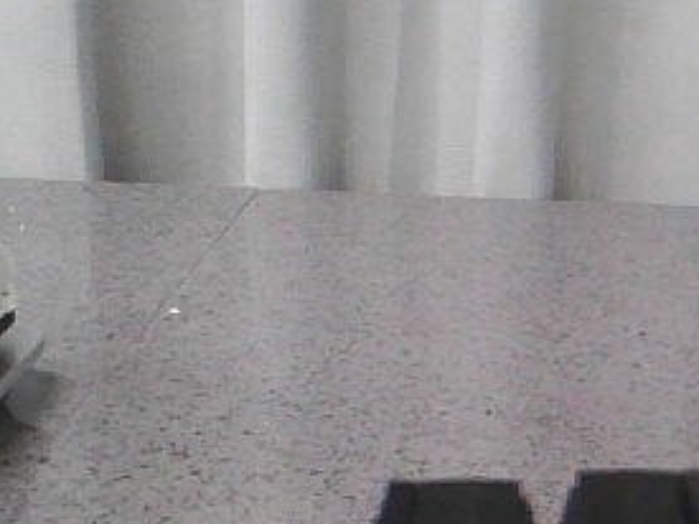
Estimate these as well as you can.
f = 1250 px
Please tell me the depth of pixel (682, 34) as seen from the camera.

0.701 m

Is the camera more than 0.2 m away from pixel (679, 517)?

no

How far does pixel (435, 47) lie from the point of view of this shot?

0.720 m

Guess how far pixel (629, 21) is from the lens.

0.705 m

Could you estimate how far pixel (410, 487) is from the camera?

0.106 m

